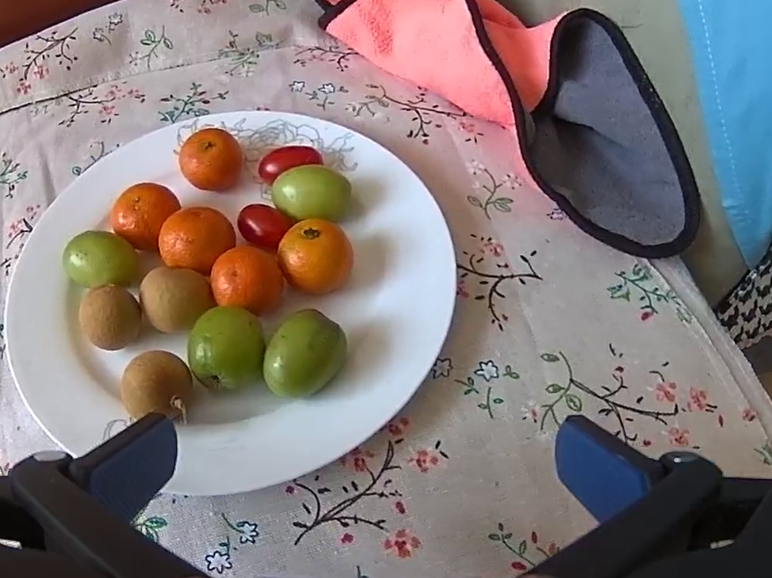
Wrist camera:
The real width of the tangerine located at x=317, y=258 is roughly 3 cm.
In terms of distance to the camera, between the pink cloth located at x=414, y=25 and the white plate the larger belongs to the pink cloth.
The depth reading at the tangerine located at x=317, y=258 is 24 cm.
